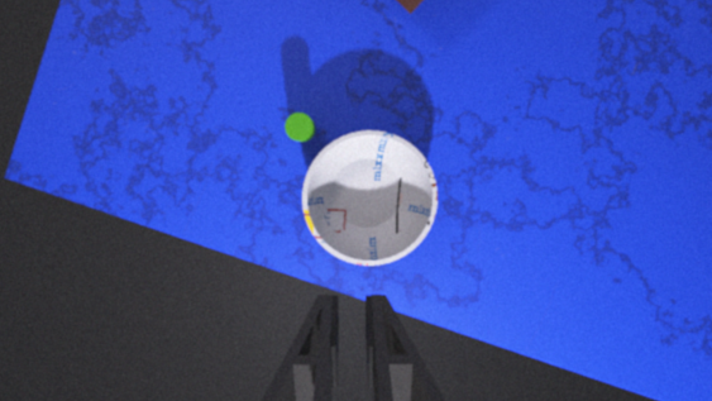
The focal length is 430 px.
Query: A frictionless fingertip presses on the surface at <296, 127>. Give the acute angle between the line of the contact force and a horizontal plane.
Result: 90°
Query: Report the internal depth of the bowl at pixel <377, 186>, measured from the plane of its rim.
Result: 3.8 centimeters
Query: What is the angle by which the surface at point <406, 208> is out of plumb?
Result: 45°
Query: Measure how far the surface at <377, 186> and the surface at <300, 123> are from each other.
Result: 8.9 centimeters
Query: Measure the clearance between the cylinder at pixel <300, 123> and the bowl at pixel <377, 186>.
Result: 1.4 centimeters
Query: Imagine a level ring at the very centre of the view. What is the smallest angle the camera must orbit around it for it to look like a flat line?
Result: 82°
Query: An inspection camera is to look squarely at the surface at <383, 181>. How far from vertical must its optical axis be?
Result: 0°
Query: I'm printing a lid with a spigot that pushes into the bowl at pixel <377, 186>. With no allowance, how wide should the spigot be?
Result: 9.6 centimeters
